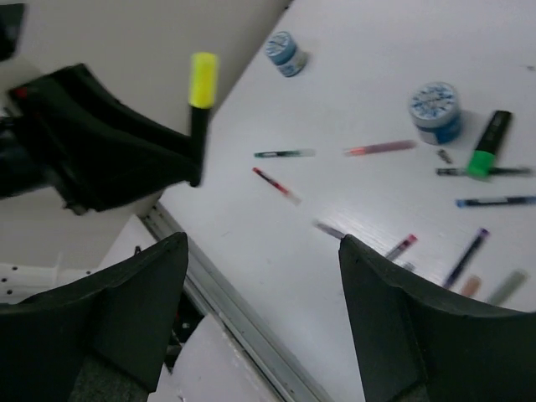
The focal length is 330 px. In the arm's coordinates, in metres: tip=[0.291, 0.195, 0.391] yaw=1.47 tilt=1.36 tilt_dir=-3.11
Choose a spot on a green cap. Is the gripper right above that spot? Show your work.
Green cap: at (481, 163)
Spot straight below the gripper: (422, 316)
Error right in the picture ~ 0.114 m
Error up in the picture ~ 0.187 m
Picture right, in the arm's axes = (cos(yaw), sin(yaw)) = (cos(1.47), sin(1.47)) = (0.101, 0.995)
Picture up, in the arm's axes = (-sin(yaw), cos(yaw)) = (-0.995, 0.101)
Move = error right * picture right + error up * picture up = 0.114 * (0.101, 0.995) + 0.187 * (-0.995, 0.101) = (-0.175, 0.132) m
Goal = tip + move = (0.291, 0.195) + (-0.175, 0.132) = (0.116, 0.327) m
Length of the move = sqrt((-0.175)**2 + 0.132**2) = 0.219 m
Lined up (within 0.02 m)? 0.219 >= 0.02, so no
